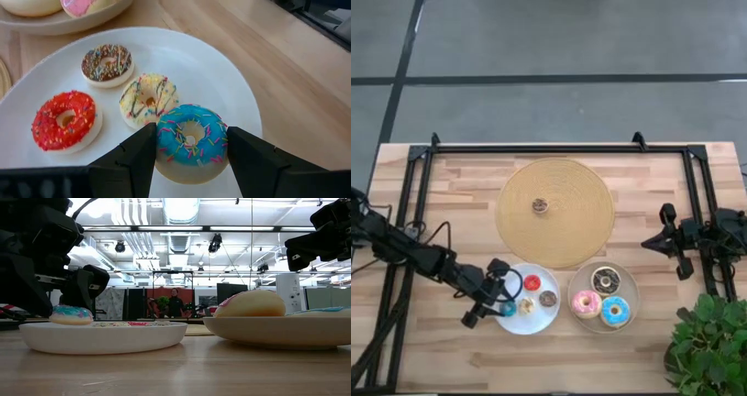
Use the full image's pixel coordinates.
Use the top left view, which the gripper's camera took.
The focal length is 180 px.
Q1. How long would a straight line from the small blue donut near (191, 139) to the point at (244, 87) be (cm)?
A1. The point at (244, 87) lies at a distance from the small blue donut near (191, 139) of about 6.7 centimeters.

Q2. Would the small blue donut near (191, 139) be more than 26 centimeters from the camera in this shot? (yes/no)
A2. No

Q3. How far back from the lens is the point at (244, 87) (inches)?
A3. The z-distance from the camera to the point at (244, 87) is 5.6 inches.

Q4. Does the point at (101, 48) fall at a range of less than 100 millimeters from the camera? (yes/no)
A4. No

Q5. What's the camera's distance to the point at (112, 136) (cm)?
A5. The camera sees the point at (112, 136) at a depth of 13.9 centimeters.

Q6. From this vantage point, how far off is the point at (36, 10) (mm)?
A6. The z-distance from the camera to the point at (36, 10) is 211 millimeters.

